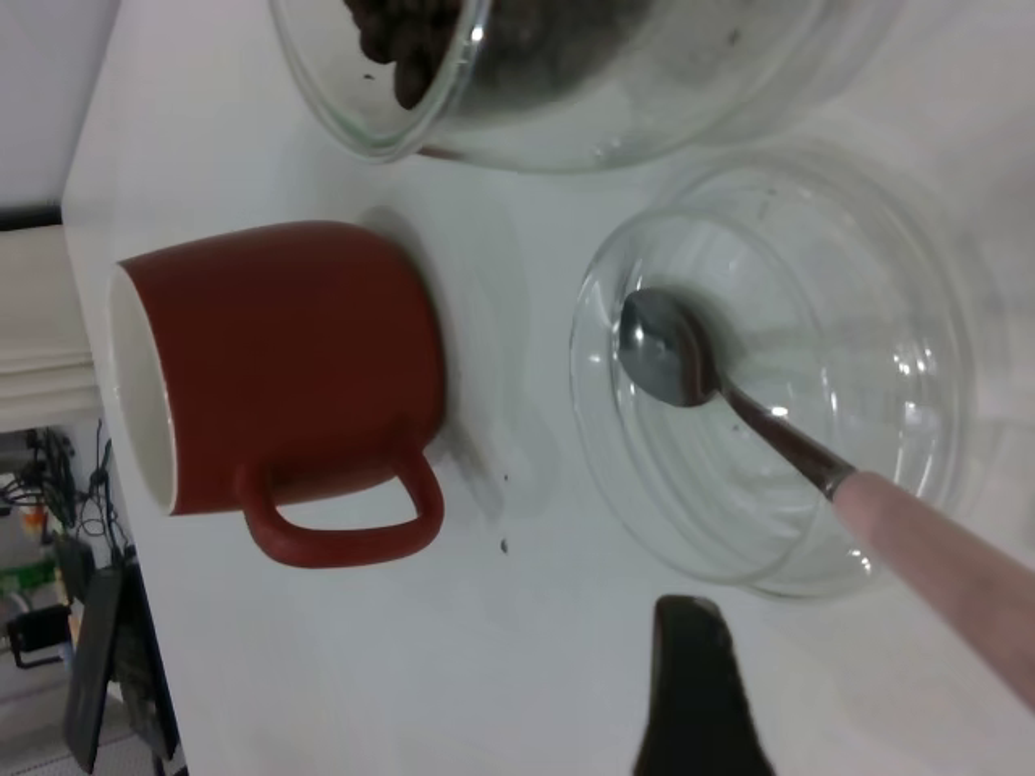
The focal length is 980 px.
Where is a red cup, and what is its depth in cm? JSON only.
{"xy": [278, 359], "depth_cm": 29.0}
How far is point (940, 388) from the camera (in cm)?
17.4
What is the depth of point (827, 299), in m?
0.190
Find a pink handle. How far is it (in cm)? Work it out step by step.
Pixel: (979, 589)
Edges: (930, 604), (988, 545)
Size in the image = sqrt((988 - 930)^2 + (604 - 545)^2) = 83 px
Real size: about 1.1 cm
Depth = focal length * real size / size in the image = 980 * 1.1 / 83 = 13.0 cm
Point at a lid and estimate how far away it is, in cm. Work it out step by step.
Pixel: (817, 283)
Edges: (770, 152), (770, 590)
Size in the image = 590 - 152 = 438 px
Real size: about 9.4 cm
Depth = focal length * real size / size in the image = 980 * 9.4 / 438 = 21.0 cm
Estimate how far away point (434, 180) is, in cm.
31.1
